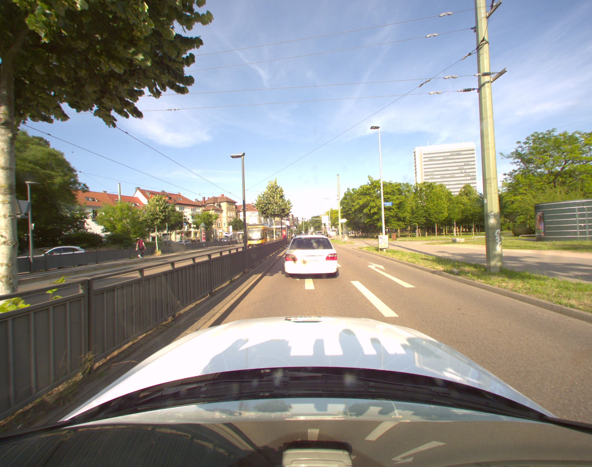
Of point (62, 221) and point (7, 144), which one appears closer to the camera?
point (7, 144)

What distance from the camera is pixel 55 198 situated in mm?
21152

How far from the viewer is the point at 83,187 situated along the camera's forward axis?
79.0ft

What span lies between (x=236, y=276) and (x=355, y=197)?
38894 millimetres

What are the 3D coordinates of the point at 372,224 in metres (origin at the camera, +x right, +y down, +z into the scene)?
(12.10, -1.30, 37.01)

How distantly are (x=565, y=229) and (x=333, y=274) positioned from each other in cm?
1809

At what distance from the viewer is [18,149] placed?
7.14 feet

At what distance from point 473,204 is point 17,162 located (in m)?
44.7

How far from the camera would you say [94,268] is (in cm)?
1178

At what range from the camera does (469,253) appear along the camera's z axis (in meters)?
11.7

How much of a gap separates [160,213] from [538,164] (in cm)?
3987

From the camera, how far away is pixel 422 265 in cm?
888

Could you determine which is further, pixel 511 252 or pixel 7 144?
pixel 511 252

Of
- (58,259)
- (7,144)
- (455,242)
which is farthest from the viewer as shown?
(455,242)

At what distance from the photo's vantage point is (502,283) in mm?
5657

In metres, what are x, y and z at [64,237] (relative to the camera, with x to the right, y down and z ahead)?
(-27.03, 0.64, 25.42)

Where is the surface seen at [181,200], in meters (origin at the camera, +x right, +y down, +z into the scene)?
(-39.21, -10.48, 73.49)

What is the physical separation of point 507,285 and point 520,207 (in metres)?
26.0

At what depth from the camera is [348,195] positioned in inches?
1852

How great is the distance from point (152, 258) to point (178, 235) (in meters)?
57.8

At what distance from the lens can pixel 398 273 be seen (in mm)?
7889

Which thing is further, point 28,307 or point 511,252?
point 511,252

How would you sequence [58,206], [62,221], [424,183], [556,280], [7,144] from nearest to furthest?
[7,144] → [556,280] → [58,206] → [62,221] → [424,183]
